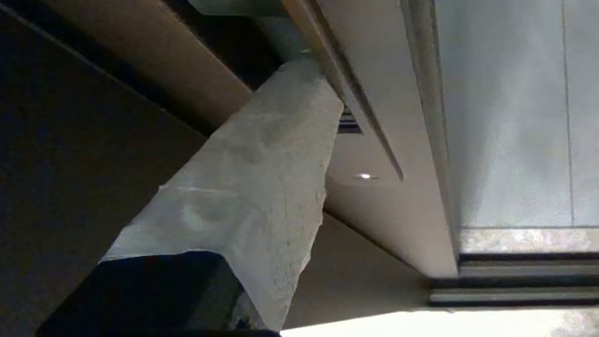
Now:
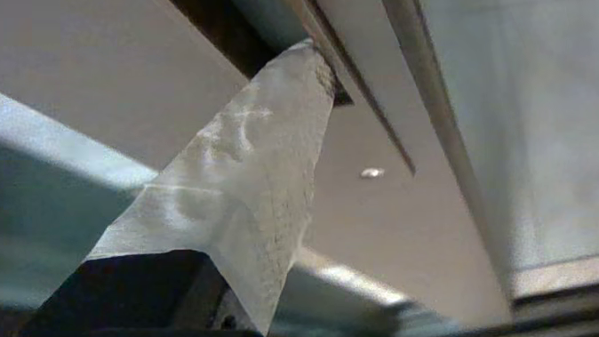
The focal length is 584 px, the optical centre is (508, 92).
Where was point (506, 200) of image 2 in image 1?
[543, 161]
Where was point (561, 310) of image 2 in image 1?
[583, 273]
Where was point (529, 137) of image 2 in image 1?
[574, 104]
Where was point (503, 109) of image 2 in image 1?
[553, 72]
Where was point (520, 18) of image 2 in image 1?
out of view
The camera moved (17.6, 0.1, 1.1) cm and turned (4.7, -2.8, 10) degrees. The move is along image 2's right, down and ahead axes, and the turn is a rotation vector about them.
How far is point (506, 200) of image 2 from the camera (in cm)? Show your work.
Match in image 1: (543, 161)
Lens distortion: small
With the camera's turn undone = (543, 161) rotated by (-4.7, 2.8, -10) degrees = (588, 201)
Parallax in x = 588 - 506 = 82 px
Pixels from centre = 588 - 508 = 80 px
Depth = (focal length × move right - pixels from centre × move ahead) / parallax = (584 × 17.6 - 80 × 1.1) / 82 = (10278.4 - 88) / 82 = 10190.4 / 82 = 124.3 cm
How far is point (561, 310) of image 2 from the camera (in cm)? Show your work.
Match in image 1: (583, 273)
Lens distortion: small
With the camera's turn undone = (583, 273) rotated by (-4.7, 2.8, -10) degrees = (651, 310)
Parallax in x = 651 - 561 = 90 px
Pixels from centre = 651 - 508 = 143 px
Depth = (focal length × move right - pixels from centre × move ahead) / parallax = (584 × 17.6 - 143 × 1.1) / 90 = (10278.4 - 157.3) / 90 = 10121.1 / 90 = 112.5 cm
